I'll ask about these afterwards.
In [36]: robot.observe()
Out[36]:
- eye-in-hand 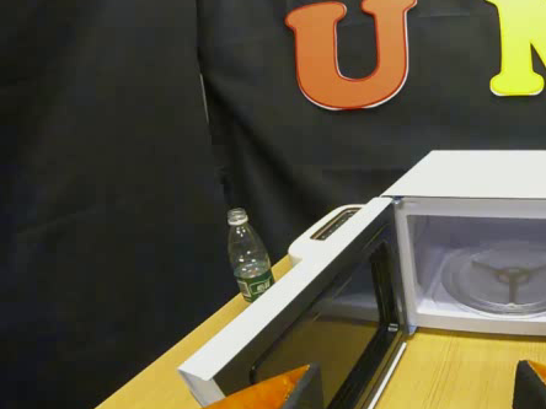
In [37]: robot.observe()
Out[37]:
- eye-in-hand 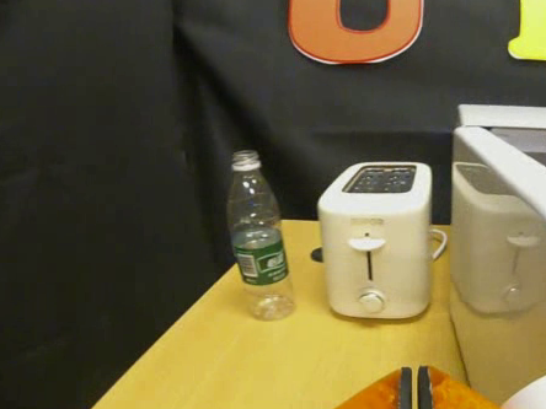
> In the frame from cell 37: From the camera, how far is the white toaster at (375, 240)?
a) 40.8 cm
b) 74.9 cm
a
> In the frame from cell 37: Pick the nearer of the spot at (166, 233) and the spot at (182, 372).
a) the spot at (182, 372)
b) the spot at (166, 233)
a
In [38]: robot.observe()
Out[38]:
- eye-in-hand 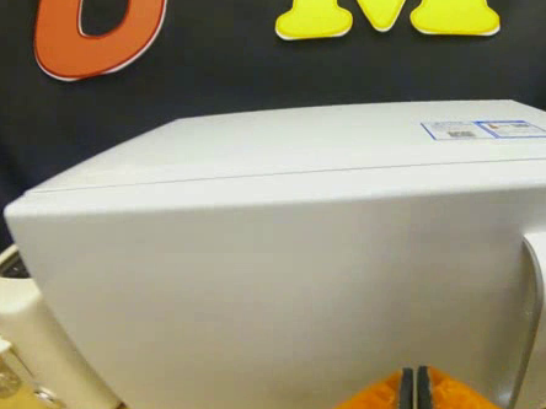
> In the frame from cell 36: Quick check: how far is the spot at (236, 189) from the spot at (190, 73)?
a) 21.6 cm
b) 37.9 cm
b
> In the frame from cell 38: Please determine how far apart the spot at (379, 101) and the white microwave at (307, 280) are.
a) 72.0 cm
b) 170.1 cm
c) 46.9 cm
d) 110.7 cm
c
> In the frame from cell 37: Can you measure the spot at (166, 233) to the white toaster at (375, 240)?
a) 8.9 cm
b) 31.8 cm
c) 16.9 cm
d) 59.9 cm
d
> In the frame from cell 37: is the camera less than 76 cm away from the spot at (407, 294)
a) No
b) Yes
b
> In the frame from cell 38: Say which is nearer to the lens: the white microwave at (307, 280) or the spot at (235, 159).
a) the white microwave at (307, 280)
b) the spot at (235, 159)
a
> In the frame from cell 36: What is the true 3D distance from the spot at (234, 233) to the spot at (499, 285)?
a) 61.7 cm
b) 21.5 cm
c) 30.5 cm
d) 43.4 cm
d
